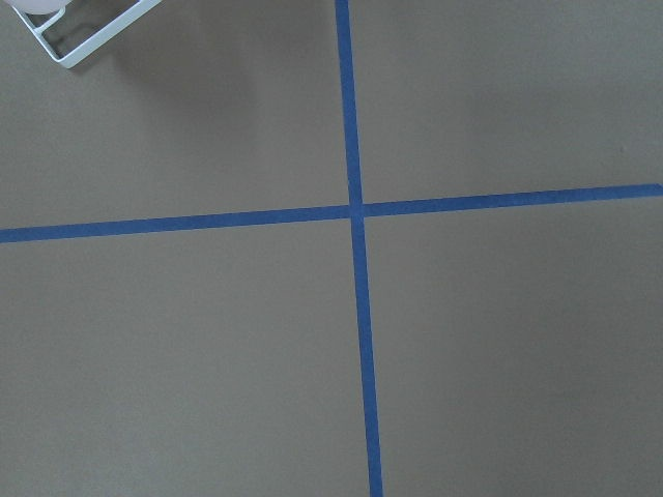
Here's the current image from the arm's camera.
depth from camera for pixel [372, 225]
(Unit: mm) around 363 millimeters
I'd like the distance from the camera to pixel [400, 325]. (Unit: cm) around 36.6 centimeters
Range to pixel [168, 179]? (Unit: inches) around 14.1 inches
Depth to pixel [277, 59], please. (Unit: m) around 0.357 meters
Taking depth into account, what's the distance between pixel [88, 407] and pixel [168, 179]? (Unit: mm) around 183 millimeters
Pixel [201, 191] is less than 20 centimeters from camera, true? no
